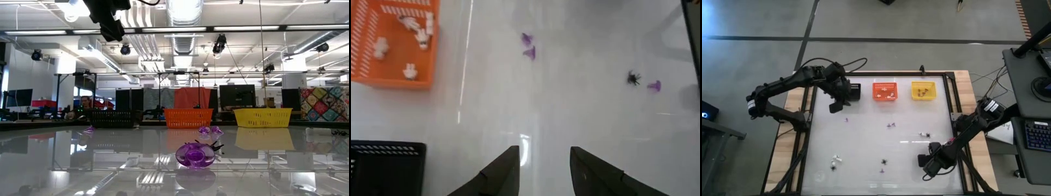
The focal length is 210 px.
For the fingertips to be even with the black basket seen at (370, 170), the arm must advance 0.147m.
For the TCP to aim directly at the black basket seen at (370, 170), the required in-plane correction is 0.225m left and 0.108m down.
